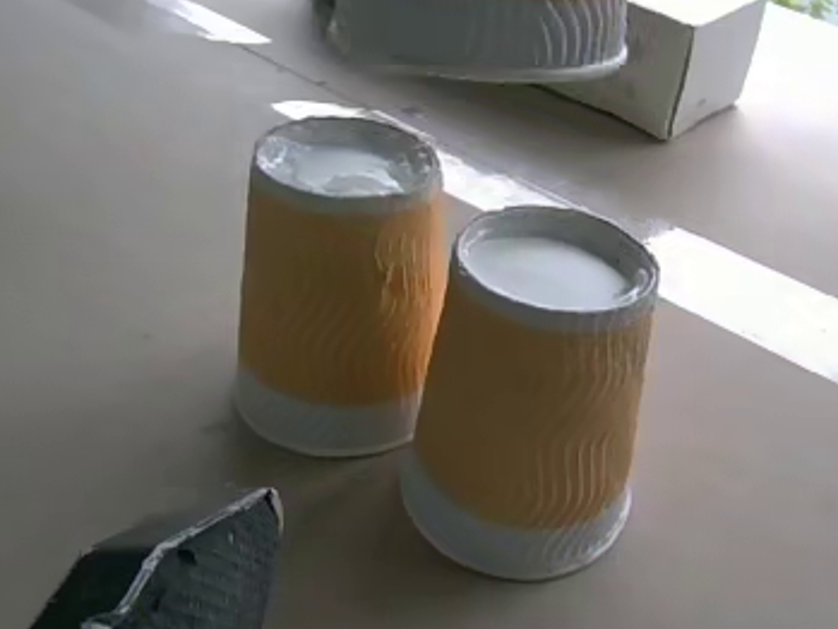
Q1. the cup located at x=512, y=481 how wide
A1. about 5.7 centimeters

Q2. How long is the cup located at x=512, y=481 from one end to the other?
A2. about 10.2 centimeters

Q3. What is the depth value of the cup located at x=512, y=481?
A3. about 25.1 centimeters

